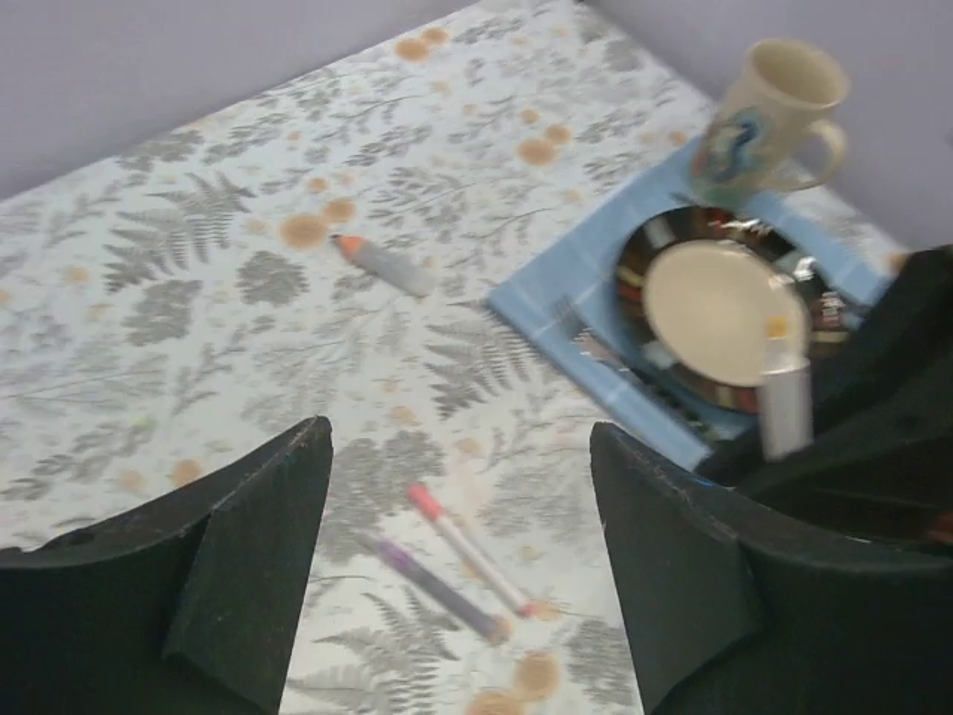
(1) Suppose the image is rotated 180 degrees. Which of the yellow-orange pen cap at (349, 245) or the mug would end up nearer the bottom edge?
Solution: the mug
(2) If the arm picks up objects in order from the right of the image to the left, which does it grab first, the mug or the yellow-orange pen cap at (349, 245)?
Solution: the mug
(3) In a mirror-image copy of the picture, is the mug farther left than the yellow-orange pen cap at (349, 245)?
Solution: yes
